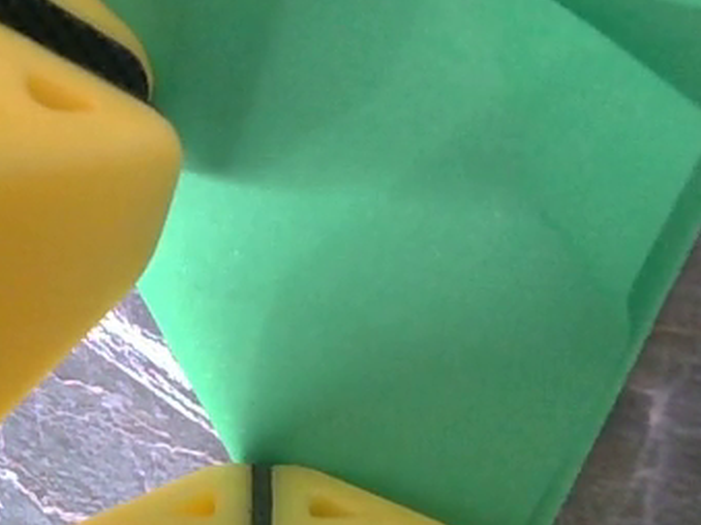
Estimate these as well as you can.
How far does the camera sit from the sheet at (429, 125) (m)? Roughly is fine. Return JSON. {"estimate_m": 0.07}
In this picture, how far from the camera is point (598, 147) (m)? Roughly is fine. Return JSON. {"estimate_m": 0.06}
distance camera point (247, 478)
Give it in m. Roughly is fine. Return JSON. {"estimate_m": 0.09}
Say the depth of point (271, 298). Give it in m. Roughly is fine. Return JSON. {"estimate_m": 0.08}
